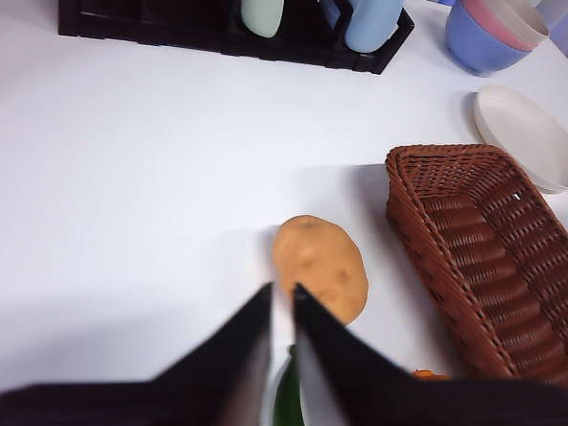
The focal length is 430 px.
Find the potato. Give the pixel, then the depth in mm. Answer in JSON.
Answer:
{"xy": [320, 267], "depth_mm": 313}

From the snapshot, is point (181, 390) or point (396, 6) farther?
point (396, 6)

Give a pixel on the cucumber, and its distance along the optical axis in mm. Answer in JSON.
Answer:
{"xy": [288, 405], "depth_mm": 292}

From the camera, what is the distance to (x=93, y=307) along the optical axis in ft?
0.962

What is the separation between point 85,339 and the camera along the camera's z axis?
0.922 feet

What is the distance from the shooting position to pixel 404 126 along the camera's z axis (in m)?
0.566

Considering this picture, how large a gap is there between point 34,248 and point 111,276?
2.13 inches

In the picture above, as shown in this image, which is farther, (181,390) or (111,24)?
(111,24)

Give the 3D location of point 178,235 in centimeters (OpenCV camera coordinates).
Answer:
(-8.4, 1.8, 34.8)

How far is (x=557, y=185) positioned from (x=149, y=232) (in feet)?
1.772

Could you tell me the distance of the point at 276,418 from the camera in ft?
0.966

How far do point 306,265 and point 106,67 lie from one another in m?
0.274

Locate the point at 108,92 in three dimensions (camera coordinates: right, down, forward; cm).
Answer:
(-16.0, -11.0, 39.9)

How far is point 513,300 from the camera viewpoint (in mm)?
417

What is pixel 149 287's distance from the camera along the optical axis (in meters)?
0.316

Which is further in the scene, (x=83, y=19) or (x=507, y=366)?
(x=83, y=19)

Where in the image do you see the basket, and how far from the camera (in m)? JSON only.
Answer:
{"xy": [491, 256], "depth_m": 0.442}

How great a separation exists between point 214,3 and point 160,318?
0.374 m

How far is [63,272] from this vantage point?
298 mm

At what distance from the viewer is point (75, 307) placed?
28.9 cm
